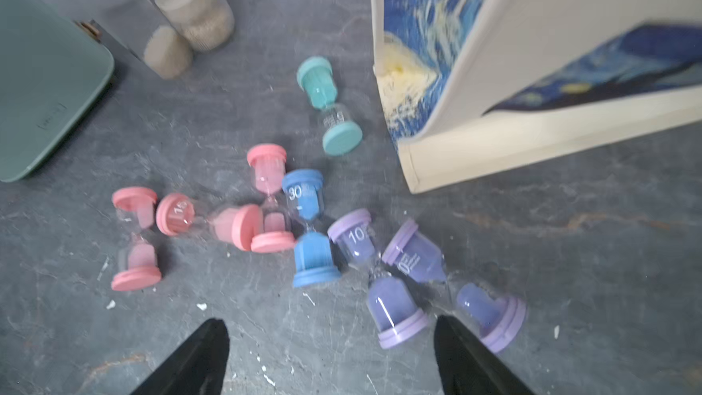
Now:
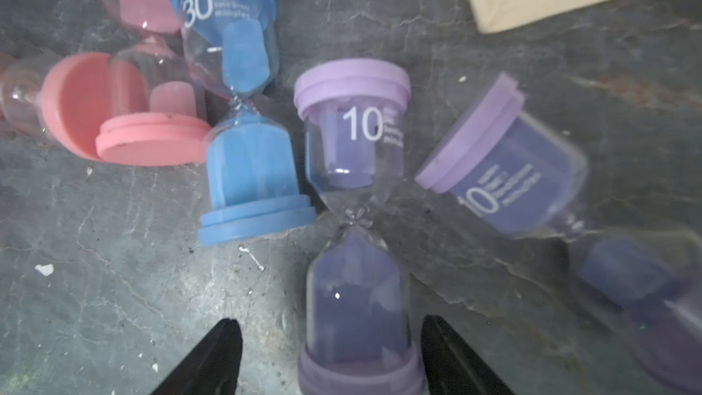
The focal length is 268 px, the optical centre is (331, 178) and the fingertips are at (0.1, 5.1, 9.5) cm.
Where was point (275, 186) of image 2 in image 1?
[324, 261]
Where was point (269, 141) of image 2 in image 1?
[321, 242]
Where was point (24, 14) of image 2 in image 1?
[200, 177]
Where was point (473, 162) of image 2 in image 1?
[398, 252]
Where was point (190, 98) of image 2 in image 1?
[282, 220]
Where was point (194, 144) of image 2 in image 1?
[291, 244]
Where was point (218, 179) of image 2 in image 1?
[301, 258]
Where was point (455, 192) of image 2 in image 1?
[396, 264]
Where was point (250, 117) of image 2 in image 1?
[312, 233]
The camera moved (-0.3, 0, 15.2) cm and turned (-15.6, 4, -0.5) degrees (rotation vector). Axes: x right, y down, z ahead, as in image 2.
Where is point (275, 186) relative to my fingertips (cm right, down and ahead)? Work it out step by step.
In image 1: (324, 261)
Lens distortion: small
Corrected for the turn = (324, 261) rotated by (15.6, -4, 0.5) degrees = (305, 186)
Parallax in x = 305 − 275 = 30 px
Pixels from centre = 305 − 331 = -26 px
Depth = (focal length × move right − pixels from centre × move ahead) / parallax = (268 × (-0.3) − (-26) × 15.2) / 30 = (-80.4 − (-395.2)) / 30 = 314.8 / 30 = 10.5 cm
Right of the camera = (x − centre x) × depth / focal length = (275 − 331) × 10.5 / 268 = -2.2 cm
Down from the camera = (y − centre y) × depth / focal length = (186 − 178) × 10.5 / 268 = 0.3 cm
Offset = (right, down, depth) − fingertips = (-2.2, 0.3, 10.5) − (0.1, 5.1, 9.5) = (-2.3, -4.8, 1.0) cm
Is that point where the fingertips would close? no
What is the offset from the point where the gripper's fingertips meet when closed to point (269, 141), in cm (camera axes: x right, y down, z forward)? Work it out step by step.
In image 1: (321, 242)
Lens distortion: small
Corrected for the turn = (321, 242) rotated by (15.6, -4, 0.5) degrees = (302, 168)
Parallax in x = 302 − 269 = 33 px
Pixels from centre = 302 − 331 = -29 px
Depth = (focal length × move right − pixels from centre × move ahead) / parallax = (268 × (-0.3) − (-29) × 15.2) / 33 = (-80.4 − (-440.8)) / 33 = 360.4 / 33 = 10.9 cm
Right of the camera = (x − centre x) × depth / focal length = (269 − 331) × 10.9 / 268 = -2.5 cm
Down from the camera = (y − centre y) × depth / focal length = (141 − 178) × 10.9 / 268 = -1.5 cm
Offset = (right, down, depth) − fingertips = (-2.5, -1.5, 10.9) − (0.1, 5.1, 9.5) = (-2.6, -6.6, 1.4) cm
Is that point where the fingertips would close? no
